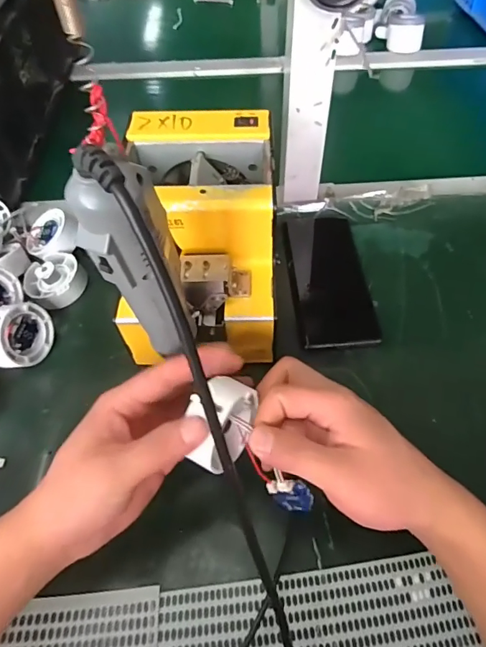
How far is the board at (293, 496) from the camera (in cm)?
28.0
